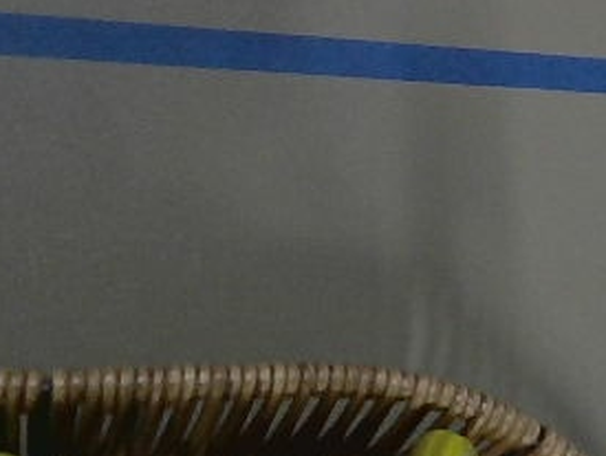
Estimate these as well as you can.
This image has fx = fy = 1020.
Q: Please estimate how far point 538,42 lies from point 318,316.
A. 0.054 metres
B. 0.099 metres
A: B
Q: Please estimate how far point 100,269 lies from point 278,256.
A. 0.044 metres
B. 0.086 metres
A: A
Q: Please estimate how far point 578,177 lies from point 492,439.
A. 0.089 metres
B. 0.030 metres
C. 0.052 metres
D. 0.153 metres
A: A
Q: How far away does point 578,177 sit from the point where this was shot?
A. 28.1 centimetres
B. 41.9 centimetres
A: A
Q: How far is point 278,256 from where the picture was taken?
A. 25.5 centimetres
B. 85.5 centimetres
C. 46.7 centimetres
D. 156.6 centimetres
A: A
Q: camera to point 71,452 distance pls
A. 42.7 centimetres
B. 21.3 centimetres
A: B
